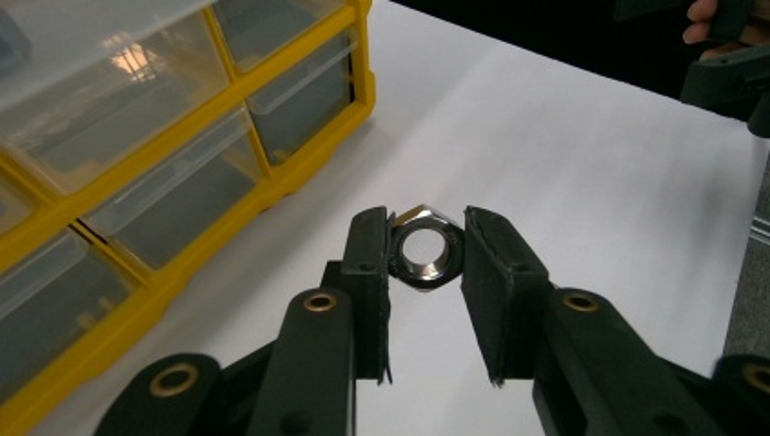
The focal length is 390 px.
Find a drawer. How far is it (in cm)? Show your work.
Pixel: (164, 209)
Edges: (116, 246), (251, 149)
Span in the image = √((251 − 116)² + (246 − 149)²) = 166 px
Physical span ≈ 11.0 cm
Distance from the camera = focal length × physical span / span in the image = 390 × 11.0 / 166 = 25.8 cm
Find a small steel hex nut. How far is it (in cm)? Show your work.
Pixel: (424, 277)
Edges: (423, 290), (431, 210)
Span in the image = √((431 − 423)² + (290 − 210)²) = 80 px
Physical span ≈ 1.9 cm
Distance from the camera = focal length × physical span / span in the image = 390 × 1.9 / 80 = 9.3 cm
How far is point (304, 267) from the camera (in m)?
0.307
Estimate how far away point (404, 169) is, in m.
0.365
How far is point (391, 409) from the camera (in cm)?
24.9
